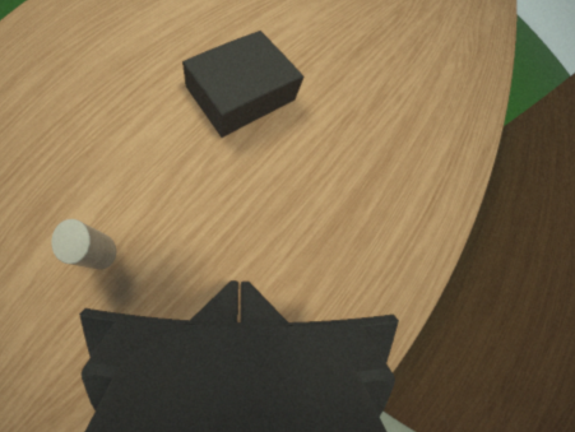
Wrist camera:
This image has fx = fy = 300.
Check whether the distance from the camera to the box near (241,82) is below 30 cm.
Yes
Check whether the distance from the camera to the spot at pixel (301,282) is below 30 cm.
Yes
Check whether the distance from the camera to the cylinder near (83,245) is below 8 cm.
No
